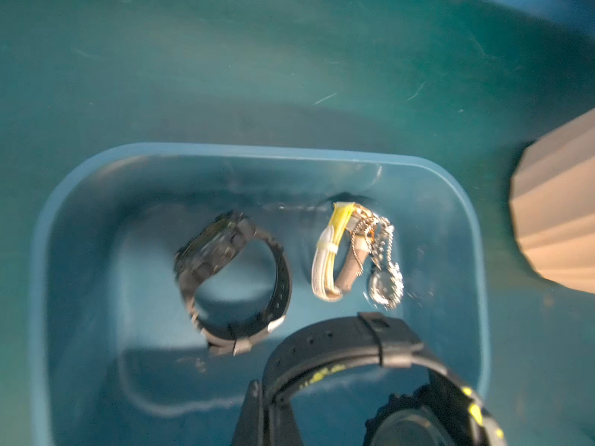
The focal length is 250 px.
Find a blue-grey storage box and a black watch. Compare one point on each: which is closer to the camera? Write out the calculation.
Blue-grey storage box: at (128, 379), depth ≈ 16.0 cm
Black watch: at (215, 247), depth ≈ 13.6 cm
Comparison: 13.6 < 16.0
Closer: black watch
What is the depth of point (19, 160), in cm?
16.1
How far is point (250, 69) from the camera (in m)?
0.197
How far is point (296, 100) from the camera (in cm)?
20.4
